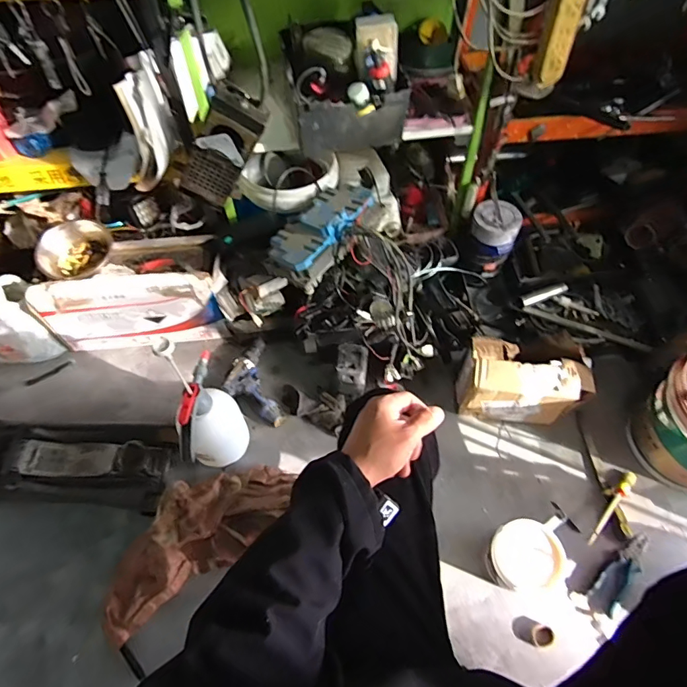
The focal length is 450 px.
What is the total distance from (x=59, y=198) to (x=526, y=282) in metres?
1.266

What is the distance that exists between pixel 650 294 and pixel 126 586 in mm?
1527

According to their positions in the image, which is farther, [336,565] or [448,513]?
[448,513]

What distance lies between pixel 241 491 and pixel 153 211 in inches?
28.90

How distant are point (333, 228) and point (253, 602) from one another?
2.580ft

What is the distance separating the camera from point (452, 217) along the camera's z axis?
4.453ft

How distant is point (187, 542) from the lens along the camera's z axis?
0.951 metres

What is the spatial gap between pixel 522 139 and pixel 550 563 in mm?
964

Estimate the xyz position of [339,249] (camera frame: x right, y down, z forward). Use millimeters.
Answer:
(-8, -214, 1029)

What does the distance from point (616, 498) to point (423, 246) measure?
0.757 metres

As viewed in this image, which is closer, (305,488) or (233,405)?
(305,488)

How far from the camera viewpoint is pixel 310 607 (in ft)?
1.277

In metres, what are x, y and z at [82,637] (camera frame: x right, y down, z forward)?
(-0.514, 0.578, 0.890)

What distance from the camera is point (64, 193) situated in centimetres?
117.2

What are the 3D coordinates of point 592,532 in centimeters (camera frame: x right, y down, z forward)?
(54.5, 41.3, 99.1)

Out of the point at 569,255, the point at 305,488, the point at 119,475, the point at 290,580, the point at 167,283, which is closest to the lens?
the point at 290,580

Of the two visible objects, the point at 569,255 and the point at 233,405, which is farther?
the point at 569,255

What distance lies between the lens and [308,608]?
38.8 centimetres

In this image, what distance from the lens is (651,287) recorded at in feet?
4.322

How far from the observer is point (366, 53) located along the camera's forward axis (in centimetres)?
88.1

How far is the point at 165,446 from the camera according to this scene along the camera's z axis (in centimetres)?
104.1

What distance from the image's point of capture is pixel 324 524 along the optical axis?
0.426 meters

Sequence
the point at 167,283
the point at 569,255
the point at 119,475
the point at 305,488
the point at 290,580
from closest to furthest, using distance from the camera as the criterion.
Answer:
the point at 290,580 < the point at 305,488 < the point at 119,475 < the point at 167,283 < the point at 569,255
